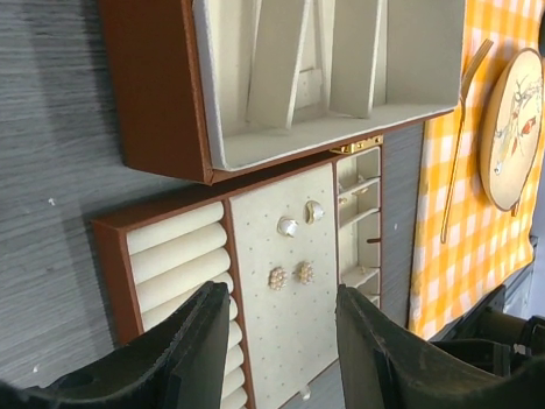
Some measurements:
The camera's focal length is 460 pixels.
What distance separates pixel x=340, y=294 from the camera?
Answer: Roughly 13.1cm from the viewpoint.
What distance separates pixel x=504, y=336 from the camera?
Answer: Roughly 60.5cm from the viewpoint.
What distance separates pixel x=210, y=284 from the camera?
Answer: Roughly 13.7cm from the viewpoint.
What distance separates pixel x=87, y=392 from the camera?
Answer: Roughly 6.3cm from the viewpoint.
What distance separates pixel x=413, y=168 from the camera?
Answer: Roughly 42.7cm from the viewpoint.
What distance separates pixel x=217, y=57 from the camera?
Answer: Roughly 23.6cm from the viewpoint.
